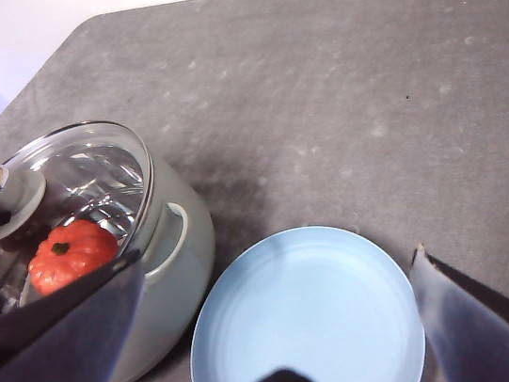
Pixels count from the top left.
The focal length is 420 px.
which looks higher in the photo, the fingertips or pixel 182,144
Pixel 182,144
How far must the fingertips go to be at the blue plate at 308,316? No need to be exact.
Around 27 centimetres
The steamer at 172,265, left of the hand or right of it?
Left
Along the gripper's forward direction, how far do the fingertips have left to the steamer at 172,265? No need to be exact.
Around 16 centimetres
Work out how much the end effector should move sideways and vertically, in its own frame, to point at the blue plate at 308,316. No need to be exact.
Right by 3 centimetres, then down by 18 centimetres
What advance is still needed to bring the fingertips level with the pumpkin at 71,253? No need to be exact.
Around 22 centimetres
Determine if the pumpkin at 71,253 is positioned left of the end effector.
Yes
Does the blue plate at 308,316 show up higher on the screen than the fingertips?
No
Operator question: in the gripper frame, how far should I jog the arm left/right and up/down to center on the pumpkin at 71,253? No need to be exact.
Left by 19 centimetres, then down by 13 centimetres
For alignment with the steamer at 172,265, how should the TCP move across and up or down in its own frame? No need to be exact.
Left by 8 centimetres, then down by 11 centimetres
